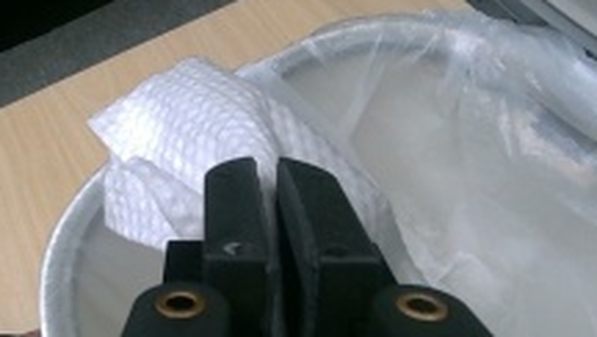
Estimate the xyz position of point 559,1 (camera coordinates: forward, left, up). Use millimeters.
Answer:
(222, -88, 58)

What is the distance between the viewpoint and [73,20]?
1300 mm

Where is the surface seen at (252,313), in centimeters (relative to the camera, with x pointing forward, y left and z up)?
(7.6, 0.6, -1.8)

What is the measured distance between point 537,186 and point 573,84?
42 millimetres

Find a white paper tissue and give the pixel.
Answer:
(178, 156)

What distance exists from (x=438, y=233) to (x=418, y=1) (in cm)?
36.2

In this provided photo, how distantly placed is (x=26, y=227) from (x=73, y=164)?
6.9 cm

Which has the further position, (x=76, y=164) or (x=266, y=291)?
(x=76, y=164)

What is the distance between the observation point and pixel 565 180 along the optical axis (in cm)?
23.5

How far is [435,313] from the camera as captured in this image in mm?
71

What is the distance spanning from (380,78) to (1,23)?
1168mm

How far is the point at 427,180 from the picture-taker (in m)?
0.305

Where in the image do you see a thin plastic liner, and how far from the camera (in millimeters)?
(584, 175), 230 millimeters

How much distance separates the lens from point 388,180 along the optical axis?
0.992ft

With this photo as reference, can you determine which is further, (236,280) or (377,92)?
(377,92)

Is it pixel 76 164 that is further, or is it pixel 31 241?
pixel 76 164

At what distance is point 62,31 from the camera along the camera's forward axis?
1.322 metres

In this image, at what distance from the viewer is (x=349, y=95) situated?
10.29 inches

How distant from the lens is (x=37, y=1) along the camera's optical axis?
3.932 feet
